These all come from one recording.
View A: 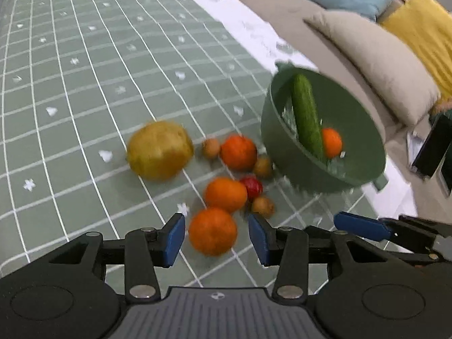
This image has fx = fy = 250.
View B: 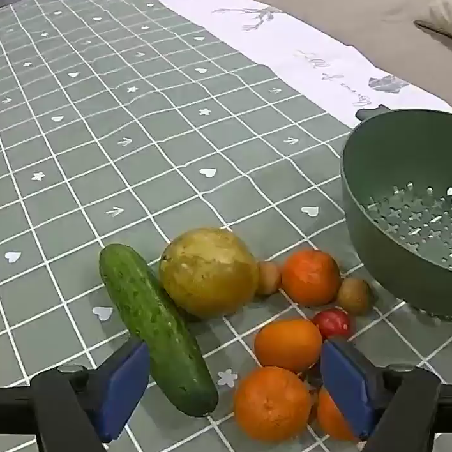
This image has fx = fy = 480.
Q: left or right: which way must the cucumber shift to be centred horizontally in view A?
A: left
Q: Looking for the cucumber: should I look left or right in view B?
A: left
